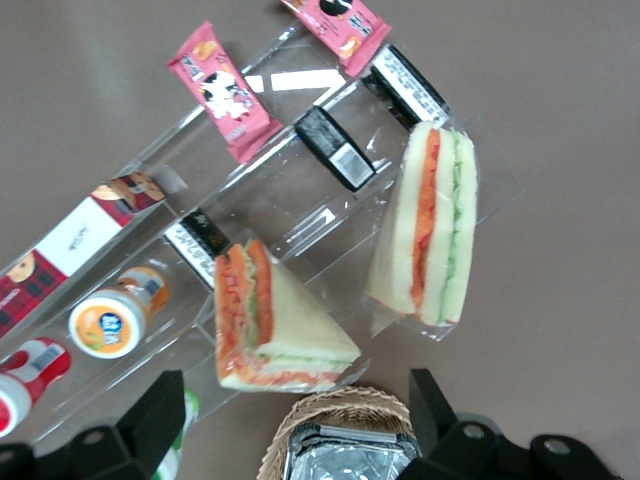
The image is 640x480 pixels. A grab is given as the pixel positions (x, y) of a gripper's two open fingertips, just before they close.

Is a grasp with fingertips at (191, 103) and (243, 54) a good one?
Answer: Yes

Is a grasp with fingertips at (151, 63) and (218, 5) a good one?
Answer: No

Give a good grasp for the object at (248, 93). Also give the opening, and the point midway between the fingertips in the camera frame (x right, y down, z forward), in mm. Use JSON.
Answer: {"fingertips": [[203, 117], [257, 75]], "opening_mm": 71, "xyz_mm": [-97, -147, 393]}

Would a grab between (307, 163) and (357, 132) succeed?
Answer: Yes

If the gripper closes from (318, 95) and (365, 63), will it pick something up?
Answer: No

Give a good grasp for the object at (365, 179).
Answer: [[312, 171], [357, 128]]

